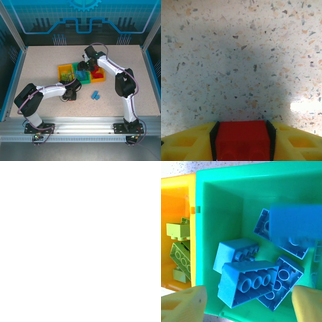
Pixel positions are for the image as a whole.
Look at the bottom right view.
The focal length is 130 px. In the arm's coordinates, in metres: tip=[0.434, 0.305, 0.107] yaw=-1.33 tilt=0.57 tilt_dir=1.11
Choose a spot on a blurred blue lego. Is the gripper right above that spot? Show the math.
Blurred blue lego: pixel (297, 221)
Where the gripper would land: (269, 272)
Error right in the picture ≈ 0.030 m
Error up in the picture ≈ 0.048 m
Picture right, in the arm's axes = (cos(yaw), sin(yaw)) = (cos(-1.33), sin(-1.33)) = (0.238, -0.971)
Picture up, in the arm's axes = (-sin(yaw), cos(yaw)) = (0.971, 0.238)
Move = error right · picture right + error up · picture up = 0.030 · (0.238, -0.971) + 0.048 · (0.971, 0.238) = (0.054, -0.018) m
New position = tip + move = (0.434, 0.305) + (0.054, -0.018) = (0.488, 0.287) m
Distance to move = √(0.054² + (-0.018)²) = 0.057 m
Lined up (within 0.02 m)? 0.057 ≥ 0.02, so no
